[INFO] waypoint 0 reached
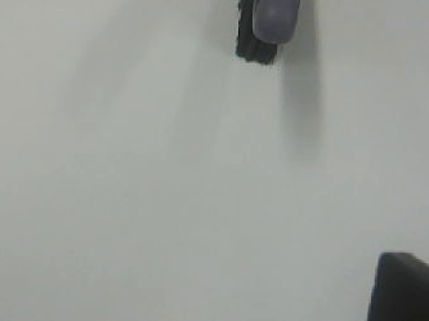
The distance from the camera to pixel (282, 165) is 484 mm.
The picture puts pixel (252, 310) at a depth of 401 mm.
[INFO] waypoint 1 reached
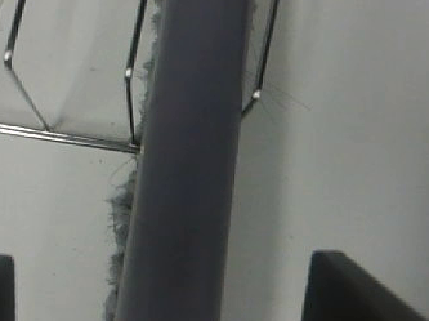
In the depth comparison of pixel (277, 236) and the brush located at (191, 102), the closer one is the brush located at (191, 102).
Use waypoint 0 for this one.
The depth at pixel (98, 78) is 528 mm.
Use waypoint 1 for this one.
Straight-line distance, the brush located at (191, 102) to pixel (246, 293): 119 mm.
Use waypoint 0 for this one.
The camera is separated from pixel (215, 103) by 521 mm.
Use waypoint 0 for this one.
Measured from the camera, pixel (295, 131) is 509 mm away.
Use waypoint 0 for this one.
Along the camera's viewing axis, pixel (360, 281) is 424 mm out.
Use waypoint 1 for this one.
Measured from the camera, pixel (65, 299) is 279 mm away.
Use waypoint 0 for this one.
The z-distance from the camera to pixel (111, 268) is 408 mm.
